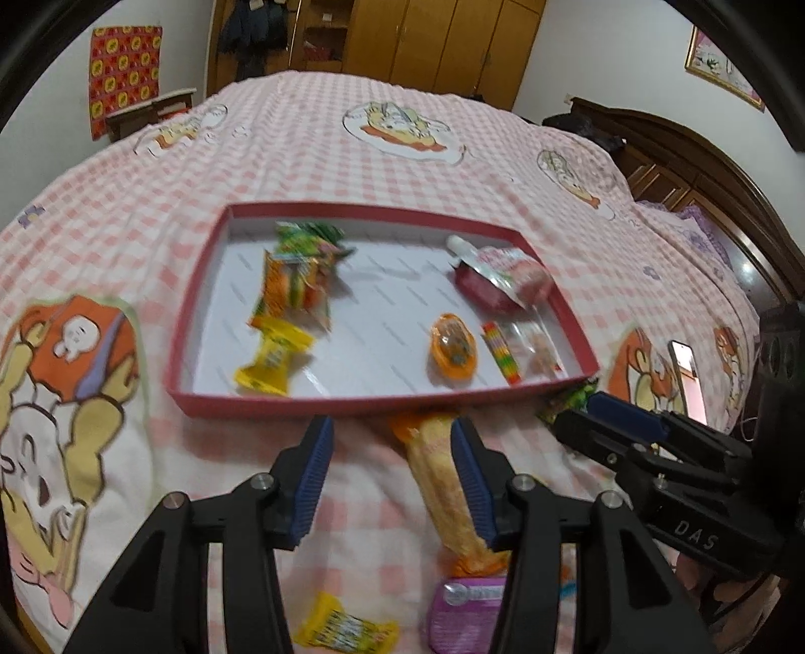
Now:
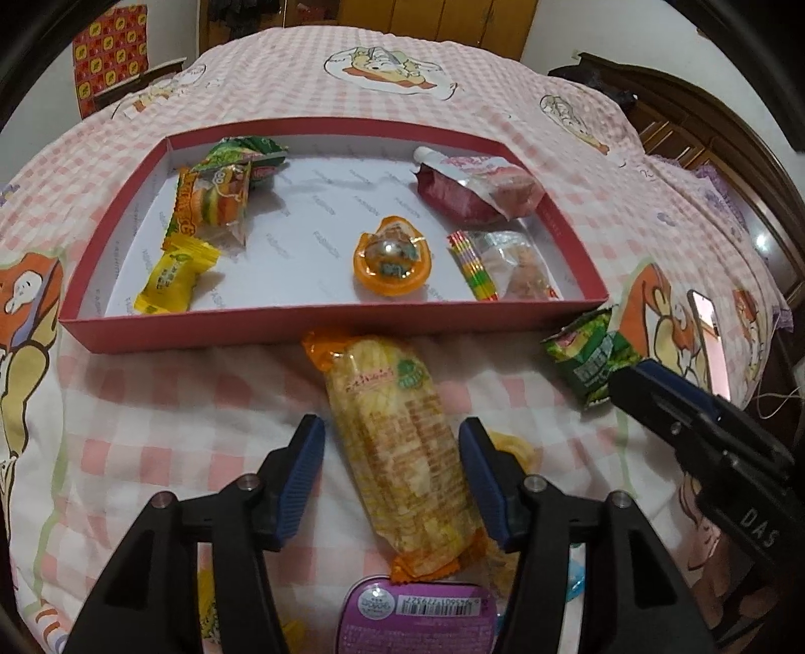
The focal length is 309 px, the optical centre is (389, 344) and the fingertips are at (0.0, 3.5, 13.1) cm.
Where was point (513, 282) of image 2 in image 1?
[531, 363]
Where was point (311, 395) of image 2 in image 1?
[395, 457]
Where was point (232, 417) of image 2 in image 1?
[332, 473]
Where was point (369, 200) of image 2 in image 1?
[418, 291]
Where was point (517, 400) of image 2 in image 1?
[535, 448]
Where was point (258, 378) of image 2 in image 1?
[354, 442]
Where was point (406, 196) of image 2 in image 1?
[445, 286]
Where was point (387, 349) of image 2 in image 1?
[447, 423]
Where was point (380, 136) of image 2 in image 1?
[419, 225]
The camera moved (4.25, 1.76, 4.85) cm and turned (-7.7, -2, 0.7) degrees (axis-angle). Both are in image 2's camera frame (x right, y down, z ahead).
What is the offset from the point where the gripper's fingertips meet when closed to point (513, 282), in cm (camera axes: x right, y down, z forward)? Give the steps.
In image 1: (531, 363)
Lens distortion: too large to triangulate
Estimated depth ≈ 14.7 cm
Right of the camera ≈ 6.4 cm
Down from the camera ≈ -3.1 cm
Offset = (right, down, depth) - fingertips = (6.4, -3.1, 14.7) - (0.0, 3.5, 13.1) = (6.4, -6.6, 1.6) cm
If I closed now, would that point be between the fingertips? no
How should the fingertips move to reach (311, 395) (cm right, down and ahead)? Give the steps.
In image 1: (395, 457)
Lens distortion: small
With the camera's turn undone = (395, 457) rotated by (7.7, 2, -0.7) degrees = (406, 412)
Parallax in x = 406 - 311 = 95 px
Pixels from centre = 406 - 389 = 17 px
Depth = (focal length * move right - pixels from centre * move ahead) / parallax = (309 * 4.25 - 17 * 4.85) / 95 = (1313.25 - 82.45) / 95 = 1230.8 / 95 = 13.0 cm
Right of the camera ≈ -3.4 cm
Down from the camera ≈ 2.2 cm
Offset = (right, down, depth) - fingertips = (-3.4, 2.2, 13.0) - (0.0, 3.5, 13.1) = (-3.4, -1.3, -0.1) cm
If I closed now, would that point be between the fingertips? maybe
